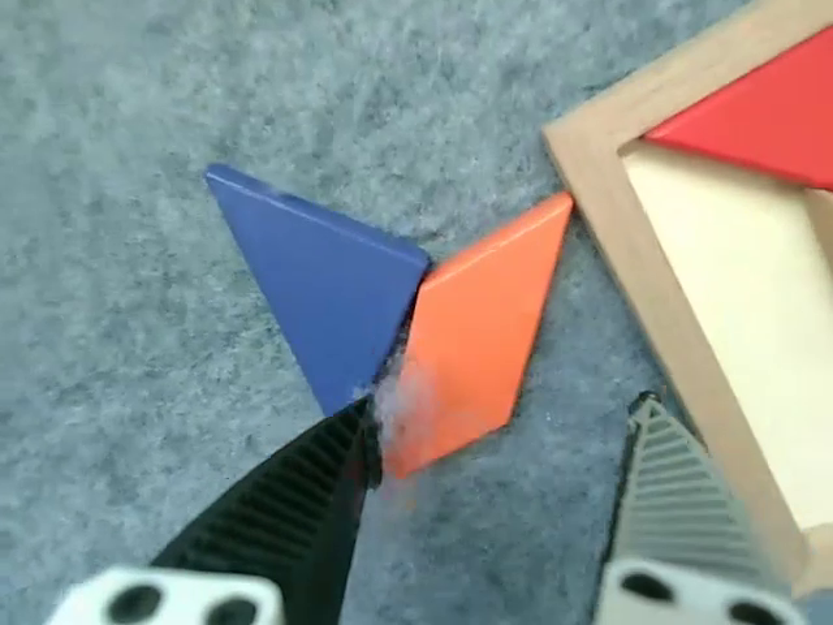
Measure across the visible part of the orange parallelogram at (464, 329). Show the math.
Actual size ≈ 2.5 cm
Edge pixels: (414, 316), (531, 348)
Size in the image = √((531 − 414)² + (348 − 316)²) = 121 px
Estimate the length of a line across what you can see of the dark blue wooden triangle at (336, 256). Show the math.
Actual size ≈ 2.7 cm
Edge pixels: (264, 293), (382, 233)
Size in the image = √((382 − 264)² + (293 − 233)²) = 132 px
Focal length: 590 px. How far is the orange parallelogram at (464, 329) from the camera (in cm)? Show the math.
Distance from the camera = focal length × actual size / size in the image = 590 × 2.5 / 121 = 12.2 cm
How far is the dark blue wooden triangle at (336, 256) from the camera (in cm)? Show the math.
Distance from the camera = focal length × actual size / size in the image = 590 × 2.7 / 132 = 12.1 cm
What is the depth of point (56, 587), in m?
0.159
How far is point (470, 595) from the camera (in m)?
0.150
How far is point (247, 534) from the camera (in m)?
0.087
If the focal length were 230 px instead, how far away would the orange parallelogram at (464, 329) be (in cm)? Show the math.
Distance from the camera = focal length × actual size / size in the image = 230 × 2.5 / 121 = 4.8 cm
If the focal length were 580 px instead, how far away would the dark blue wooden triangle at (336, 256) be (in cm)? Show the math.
Distance from the camera = focal length × actual size / size in the image = 580 × 2.7 / 132 = 11.9 cm
